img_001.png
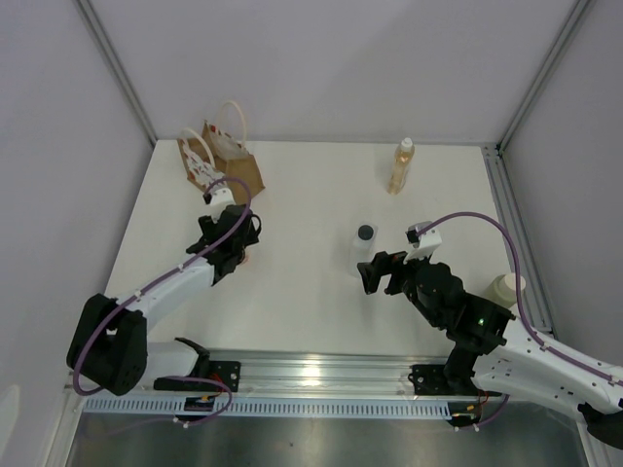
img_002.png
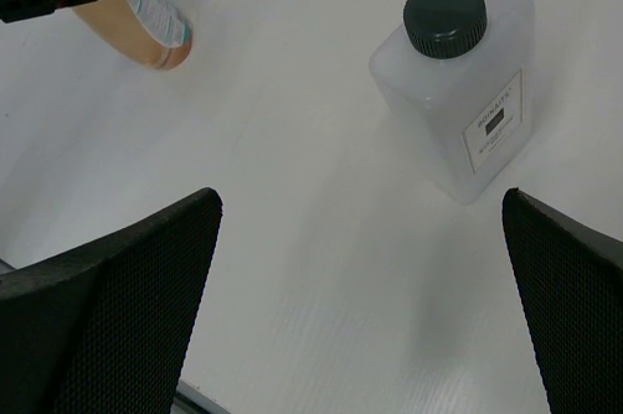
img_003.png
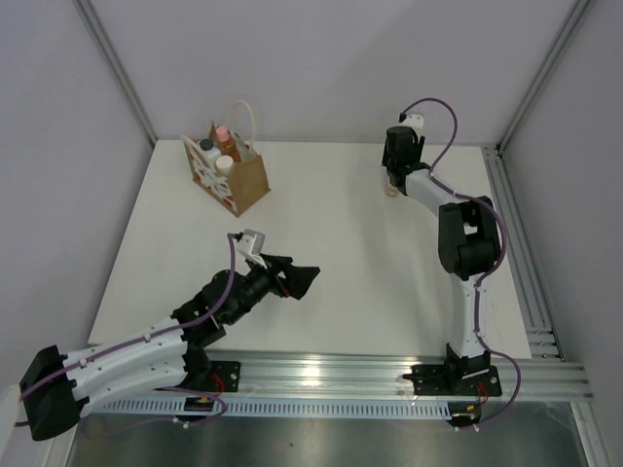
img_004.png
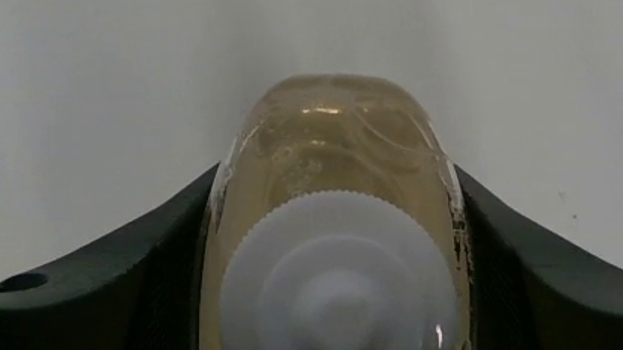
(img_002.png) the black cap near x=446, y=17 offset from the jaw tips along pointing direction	8.8 centimetres.
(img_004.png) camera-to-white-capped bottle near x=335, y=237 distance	7.4 centimetres.
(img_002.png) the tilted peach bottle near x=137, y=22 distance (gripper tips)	37.6 centimetres.
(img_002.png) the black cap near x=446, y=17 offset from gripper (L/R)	Right 3.5 centimetres.
